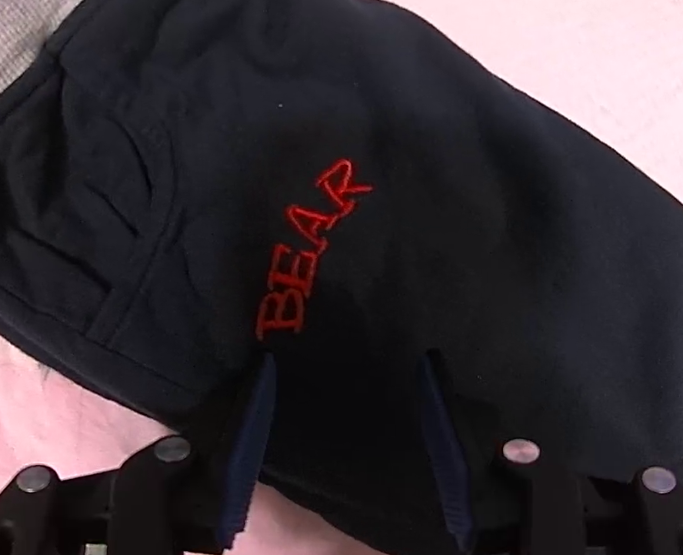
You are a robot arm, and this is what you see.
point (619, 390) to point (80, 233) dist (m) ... 0.18
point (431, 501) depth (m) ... 0.13
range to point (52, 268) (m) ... 0.10
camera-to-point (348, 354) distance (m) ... 0.13
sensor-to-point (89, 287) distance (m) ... 0.11
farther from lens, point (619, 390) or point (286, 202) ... point (619, 390)
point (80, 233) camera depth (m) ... 0.11
